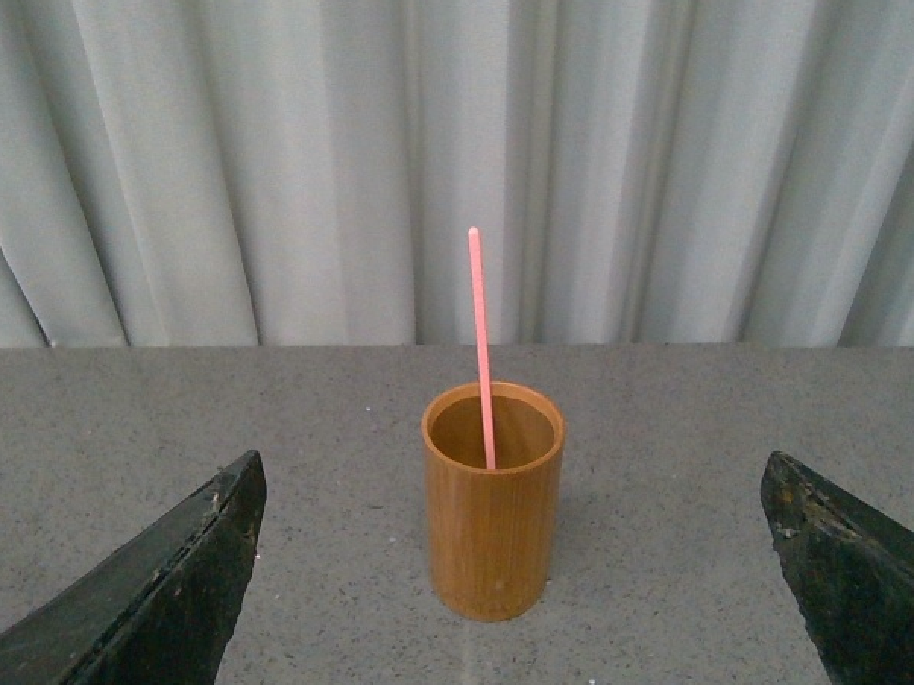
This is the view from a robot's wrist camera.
- What is the separation between the fingertips and the chopstick at pixel x=482, y=340?
- 10.9 inches.
- How far is the holder at pixel x=491, y=506 beyond where the jaws currently end, along the gripper axis?
- 6.4 inches.
- For the tool to point directly at the holder at pixel x=491, y=506, does it move up or down in the camera picture?
- Down.
